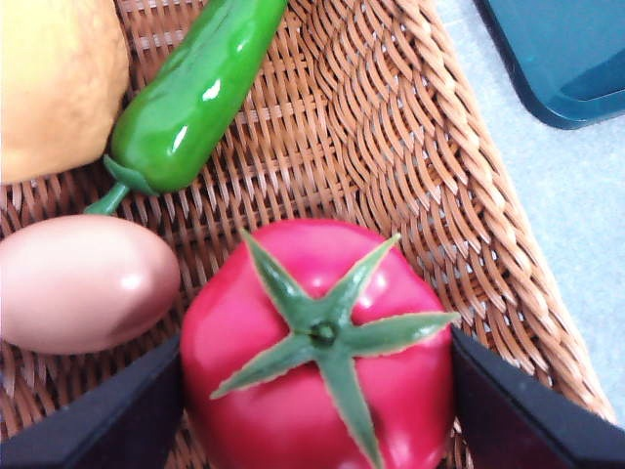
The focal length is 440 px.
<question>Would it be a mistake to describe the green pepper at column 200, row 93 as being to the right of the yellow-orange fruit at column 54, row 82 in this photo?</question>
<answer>no</answer>
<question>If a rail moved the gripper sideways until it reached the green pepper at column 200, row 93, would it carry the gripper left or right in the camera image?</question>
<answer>left</answer>
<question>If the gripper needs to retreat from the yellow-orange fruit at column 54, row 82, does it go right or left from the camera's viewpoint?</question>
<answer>right</answer>
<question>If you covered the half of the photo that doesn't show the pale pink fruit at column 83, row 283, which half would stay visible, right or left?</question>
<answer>left</answer>
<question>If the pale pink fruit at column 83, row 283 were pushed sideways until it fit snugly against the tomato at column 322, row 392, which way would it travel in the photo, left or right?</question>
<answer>right</answer>
